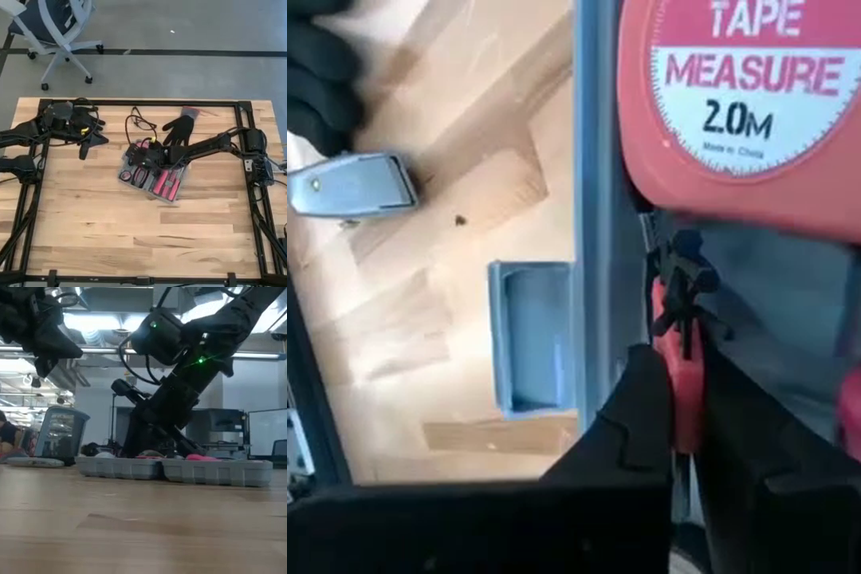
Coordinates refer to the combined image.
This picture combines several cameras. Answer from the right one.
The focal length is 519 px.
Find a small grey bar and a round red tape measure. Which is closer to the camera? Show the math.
Small grey bar: pixel (353, 185), depth ≈ 23.7 cm
Round red tape measure: pixel (770, 96), depth ≈ 8.6 cm
Compare the depths: 8.6 < 23.7
Answer: round red tape measure
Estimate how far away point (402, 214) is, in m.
0.249
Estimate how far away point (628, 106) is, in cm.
10.4
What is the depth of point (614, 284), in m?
0.123
